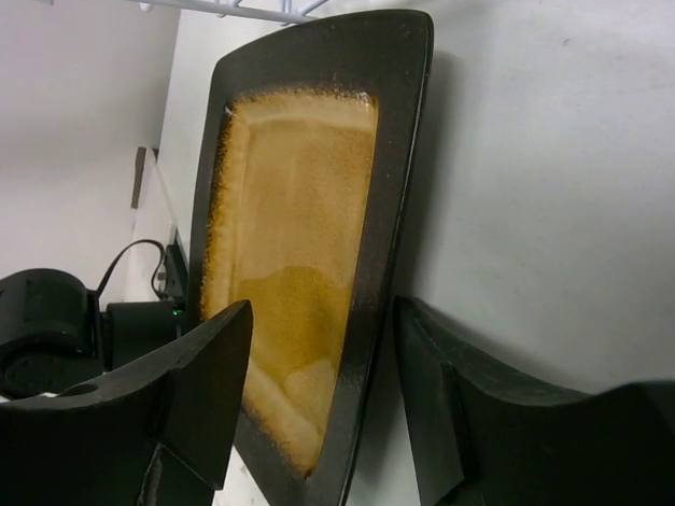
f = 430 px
Prompt: What is the true 3D distance from the spot at [85, 19] to the spot at [630, 311]?
Response: About 55 centimeters apart.

Prompt: camera distance: the spot at [85, 19] less than the spot at [649, 262]? (Y/N)
Response: N

Prompt: At what distance from the camera does the spot at [556, 95] appear?
Response: About 10 centimeters from the camera.

Prompt: So how far away from us is the spot at [520, 340] in this picture?
Response: The camera is 11 centimeters from the spot at [520, 340].

